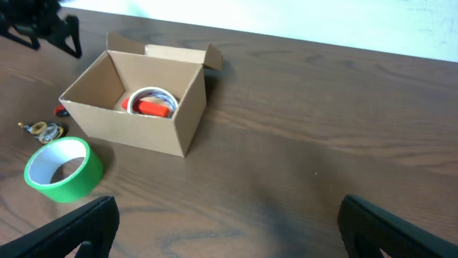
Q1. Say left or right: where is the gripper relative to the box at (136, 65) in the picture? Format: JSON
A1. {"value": "right"}

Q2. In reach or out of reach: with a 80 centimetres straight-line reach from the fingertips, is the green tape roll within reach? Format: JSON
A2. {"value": true}

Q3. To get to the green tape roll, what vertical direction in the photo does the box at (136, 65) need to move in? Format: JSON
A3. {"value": "down"}

